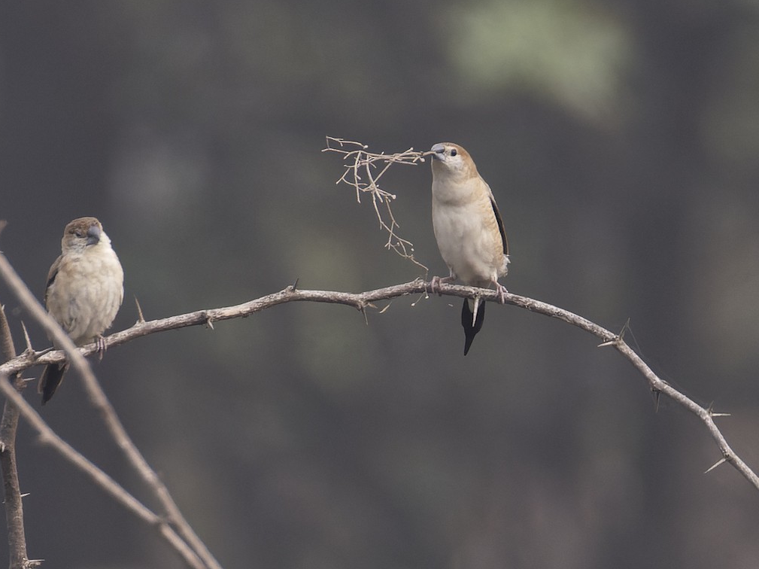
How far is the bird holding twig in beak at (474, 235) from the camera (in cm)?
703.4
